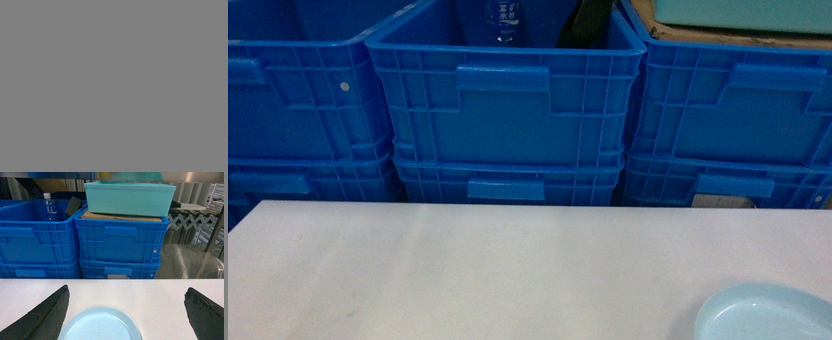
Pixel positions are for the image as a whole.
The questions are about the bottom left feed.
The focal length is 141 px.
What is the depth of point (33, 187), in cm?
114.8
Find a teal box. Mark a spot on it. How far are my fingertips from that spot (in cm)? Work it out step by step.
Where the fingertips would meet: pixel (126, 290), depth ≈ 10.1 cm
Teal box: pixel (129, 198), depth ≈ 48.4 cm
Forward = object depth − fingertip depth = 48.4 − 10.1 = 38.3 cm
Right of the fingertips ≈ 4.3 cm
Down from the fingertips ≈ -23.4 cm
Distance = √(forward² + right² + down²) = √(38.3² + 4.3² + (-23.4)²) = 45.1 cm
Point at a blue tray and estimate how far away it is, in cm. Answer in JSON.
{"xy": [99, 326], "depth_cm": 35.4}
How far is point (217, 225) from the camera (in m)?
1.068
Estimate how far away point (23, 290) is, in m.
0.454
